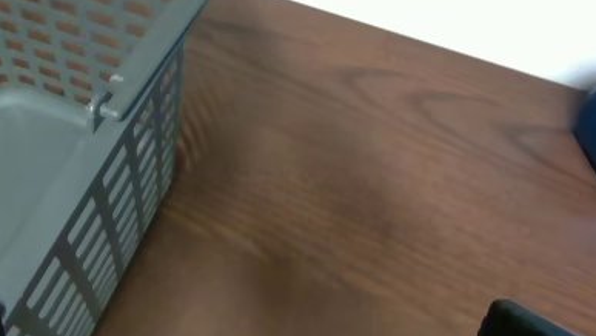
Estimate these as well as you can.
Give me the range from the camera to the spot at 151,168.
Somewhere near 364 mm.

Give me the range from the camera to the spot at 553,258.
Somewhere near 530 mm.

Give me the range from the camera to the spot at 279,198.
Somewhere near 519 mm.

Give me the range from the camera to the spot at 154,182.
Somewhere near 398 mm.

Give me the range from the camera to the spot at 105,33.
Somewhere near 388 mm.

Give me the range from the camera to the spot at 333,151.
Somewhere near 557 mm.

